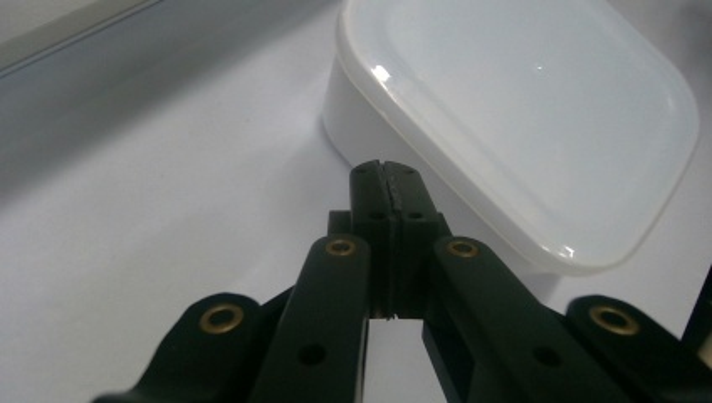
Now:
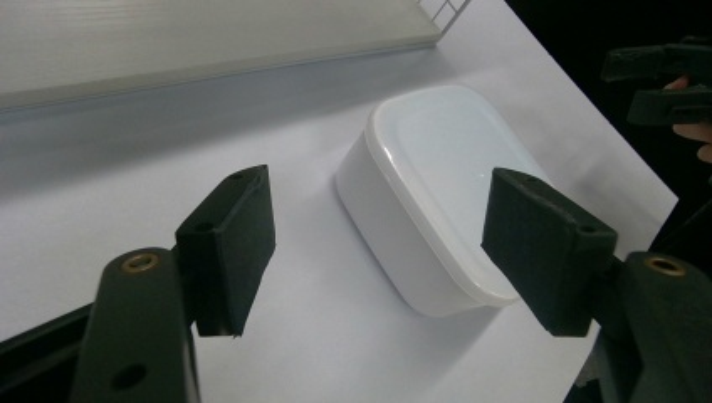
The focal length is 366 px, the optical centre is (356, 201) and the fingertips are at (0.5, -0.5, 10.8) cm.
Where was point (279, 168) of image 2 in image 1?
[245, 125]
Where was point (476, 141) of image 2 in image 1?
[519, 13]
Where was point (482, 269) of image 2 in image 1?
[556, 223]
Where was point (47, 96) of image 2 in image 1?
out of view
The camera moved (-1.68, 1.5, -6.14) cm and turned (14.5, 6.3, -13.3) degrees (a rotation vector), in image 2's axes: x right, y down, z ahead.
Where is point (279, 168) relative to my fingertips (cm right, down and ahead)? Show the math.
Match in image 1: (245, 125)
Lens distortion: small
With the camera's turn undone = (245, 125) rotated by (-14.5, -6.3, 13.3) degrees = (214, 189)
Shift in x = 214 − 279 = -65 px
Pixels from centre = 214 − 356 = -142 px
Depth = (focal length × move right − pixels from centre × move ahead) / shift = (366 × (-1.68) − (-142) × (-6.14)) / (-65) = (-614.88 − 871.88) / (-65) = -1486.76 / (-65) = 22.9 cm
Right of the camera = (x − centre x) × depth / focal length = (279 − 356) × 22.9 / 366 = -4.8 cm
Down from the camera = (y − centre y) × depth / focal length = (168 − 201) × 22.9 / 366 = -2.1 cm
Offset = (right, down, depth) − fingertips = (-4.8, -2.1, 22.9) − (0.5, -0.5, 10.8) = (-5.3, -1.6, 12.1) cm
Would the fingertips close on that exact spot? no
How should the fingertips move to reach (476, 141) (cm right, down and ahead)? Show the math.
Match in image 1: (519, 13)
Lens distortion: small, but the parallax is too slight for a reliable depth
Depth ≈ 21.9 cm
Right of the camera = (x − centre x) × depth / focal length = (476 − 356) × 21.9 / 366 = 7.2 cm
Down from the camera = (y − centre y) × depth / focal length = (141 − 201) × 21.9 / 366 = -3.6 cm
Offset = (right, down, depth) − fingertips = (7.2, -3.6, 21.9) − (0.5, -0.5, 10.8) = (6.7, -3.1, 11.1) cm
Would the fingertips close on that exact spot? no
